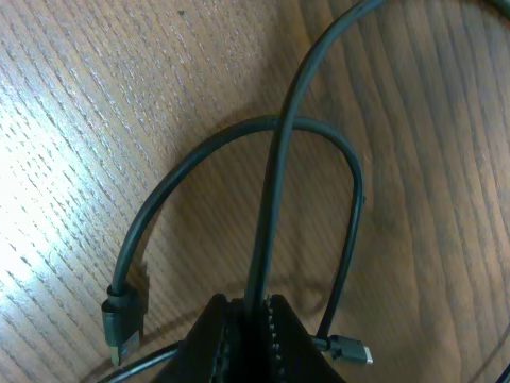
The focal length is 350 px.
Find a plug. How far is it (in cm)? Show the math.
Location: (122, 304)
Endpoints: (103, 327), (142, 322)
Size in the image = √((142 - 103)² + (327 - 322)²) = 39 px
True size ≈ 1.5 cm
Depth = focal length · true size / size in the image = 350 · 1.5 / 39 = 13.5 cm
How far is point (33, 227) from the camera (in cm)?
12.4
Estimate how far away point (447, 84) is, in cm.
15.9
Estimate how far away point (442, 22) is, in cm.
15.1
